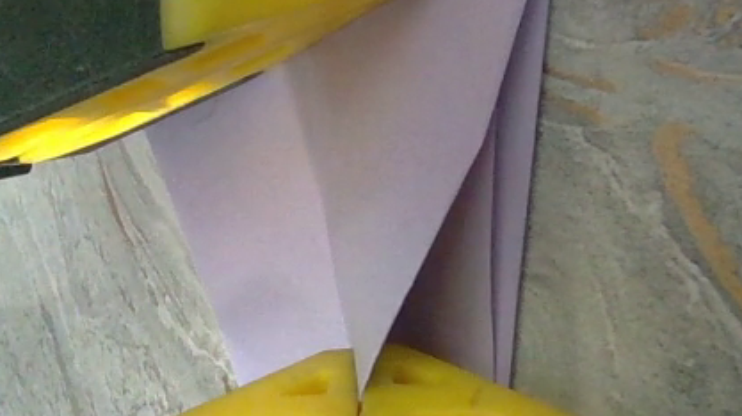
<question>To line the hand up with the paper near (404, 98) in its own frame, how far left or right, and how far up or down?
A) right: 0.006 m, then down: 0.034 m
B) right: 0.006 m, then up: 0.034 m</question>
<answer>B</answer>
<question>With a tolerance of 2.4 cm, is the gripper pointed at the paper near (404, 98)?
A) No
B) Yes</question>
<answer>A</answer>
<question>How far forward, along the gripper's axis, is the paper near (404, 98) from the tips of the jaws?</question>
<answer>0.017 m</answer>
